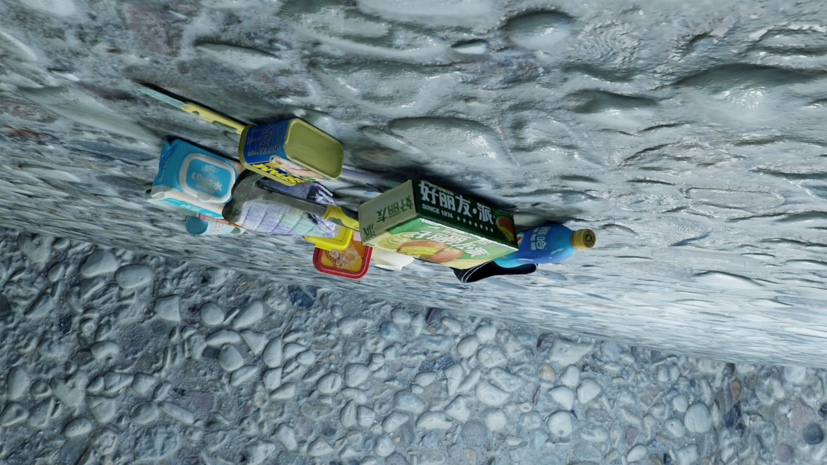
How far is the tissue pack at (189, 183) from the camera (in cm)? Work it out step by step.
Edge pixels: (158, 165), (230, 193)
Physical span across the line of sight: about 11.6 cm
Span in the image = sqrt((230 - 158)^2 + (193 - 165)^2) = 77 px
Focal length: about 590 px
Depth = focal length * physical span / span in the image = 590 * 11.6 / 77 = 88.9 cm
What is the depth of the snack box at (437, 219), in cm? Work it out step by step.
Edge pixels: (358, 206), (517, 249)
Physical span across the line of sight: about 24.3 cm
Span in the image = sqrt((517 - 358)^2 + (249 - 206)^2) = 165 px
Depth = focal length * physical span / span in the image = 590 * 24.3 / 165 = 86.9 cm
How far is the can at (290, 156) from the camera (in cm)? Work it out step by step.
Edge pixels: (239, 159), (341, 144)
Physical span across the line of sight: about 12.7 cm
Span in the image = sqrt((341 - 239)^2 + (159 - 144)^2) = 103 px
Depth = focal length * physical span / span in the image = 590 * 12.7 / 103 = 72.7 cm
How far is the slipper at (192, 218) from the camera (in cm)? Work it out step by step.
Edge pixels: (145, 193), (242, 233)
Physical span across the line of sight: about 22.9 cm
Span in the image = sqrt((242 - 145)^2 + (233 - 193)^2) = 105 px
Depth = focal length * physical span / span in the image = 590 * 22.9 / 105 = 128.7 cm
